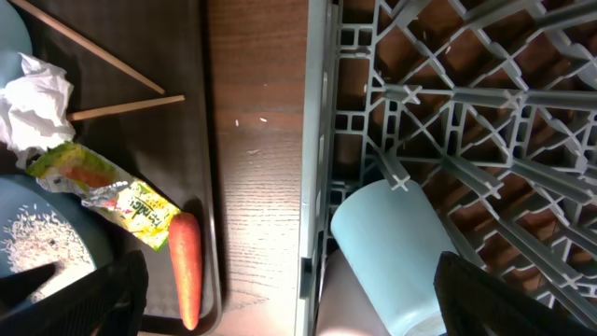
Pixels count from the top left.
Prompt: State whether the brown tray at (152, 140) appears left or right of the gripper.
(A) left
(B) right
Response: A

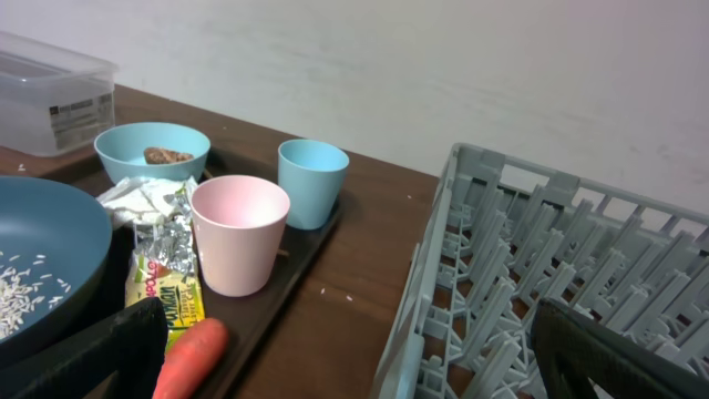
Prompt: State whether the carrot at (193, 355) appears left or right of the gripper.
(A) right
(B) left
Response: B

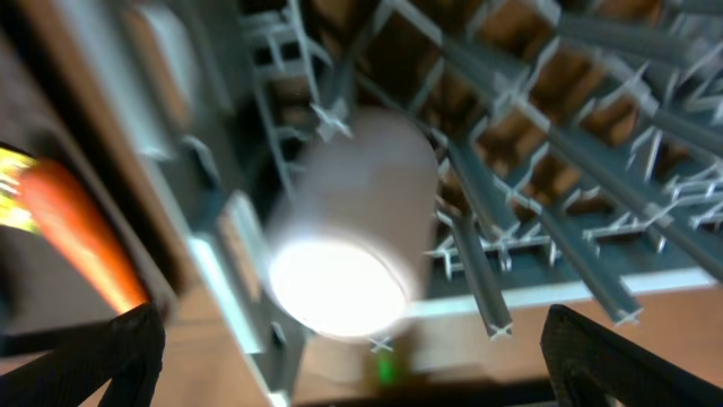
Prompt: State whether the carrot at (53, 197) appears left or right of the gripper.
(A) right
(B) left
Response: B

